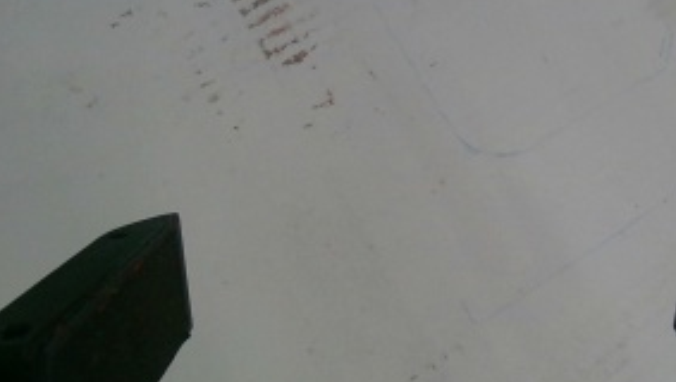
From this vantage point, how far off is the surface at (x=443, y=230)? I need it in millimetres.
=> 298
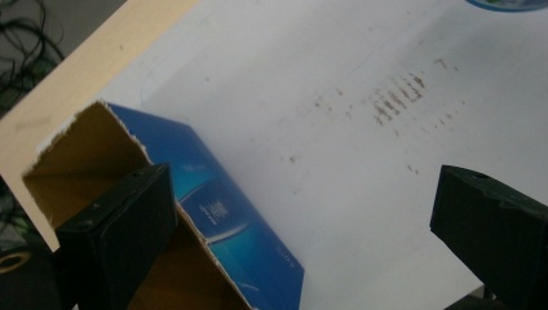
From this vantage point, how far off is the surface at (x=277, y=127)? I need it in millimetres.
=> 364
